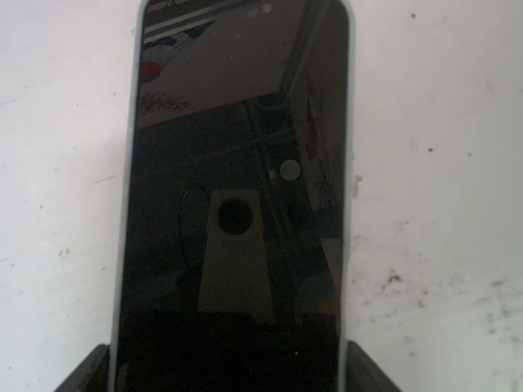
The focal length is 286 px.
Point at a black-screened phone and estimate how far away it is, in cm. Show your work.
Location: (239, 165)
Endpoints: (123, 217), (343, 219)
Size in the image = √((343 − 123)² + (219 − 217)²) = 220 px
Real size ≈ 7.5 cm
Distance = focal length × real size / size in the image = 286 × 7.5 / 220 = 9.8 cm
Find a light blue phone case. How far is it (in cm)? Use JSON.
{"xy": [131, 121], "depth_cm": 10.2}
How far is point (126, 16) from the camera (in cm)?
11.0
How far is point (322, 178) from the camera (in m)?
0.097
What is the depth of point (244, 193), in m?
0.098
